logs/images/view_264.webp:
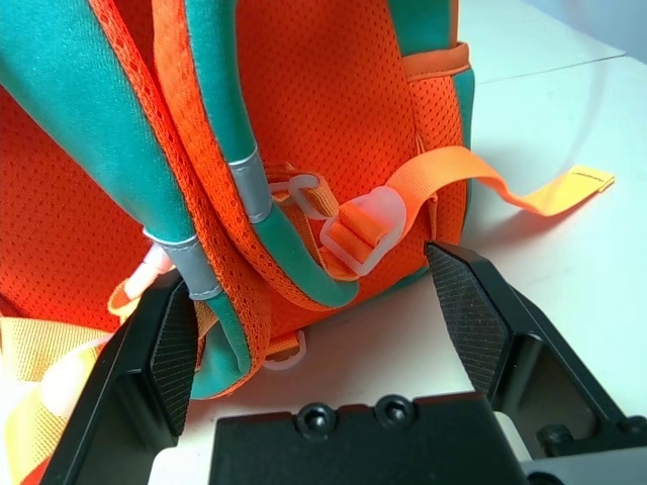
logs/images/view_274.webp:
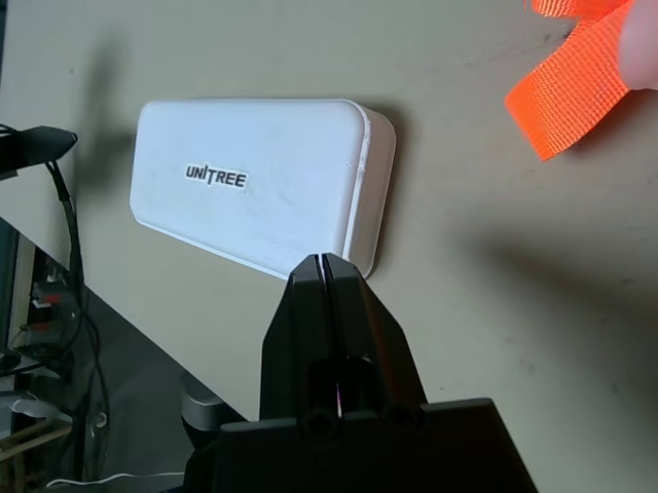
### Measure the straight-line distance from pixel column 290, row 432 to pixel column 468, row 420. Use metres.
0.030 m

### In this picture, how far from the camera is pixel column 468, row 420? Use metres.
0.068 m

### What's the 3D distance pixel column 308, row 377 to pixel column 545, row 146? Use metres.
0.128 m

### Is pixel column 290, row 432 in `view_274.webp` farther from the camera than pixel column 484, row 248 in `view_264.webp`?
nope

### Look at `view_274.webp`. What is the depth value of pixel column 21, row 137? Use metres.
0.379 m

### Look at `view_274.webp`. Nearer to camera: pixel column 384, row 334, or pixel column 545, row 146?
pixel column 384, row 334

